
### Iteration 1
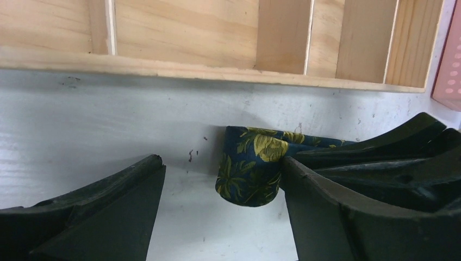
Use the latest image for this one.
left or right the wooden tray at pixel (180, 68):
left

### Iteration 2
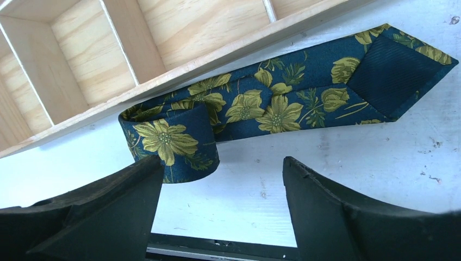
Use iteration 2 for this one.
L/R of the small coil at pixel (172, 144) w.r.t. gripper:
left
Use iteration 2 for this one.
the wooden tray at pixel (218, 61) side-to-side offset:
0.004 m to the left
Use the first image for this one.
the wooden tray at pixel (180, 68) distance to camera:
0.098 m
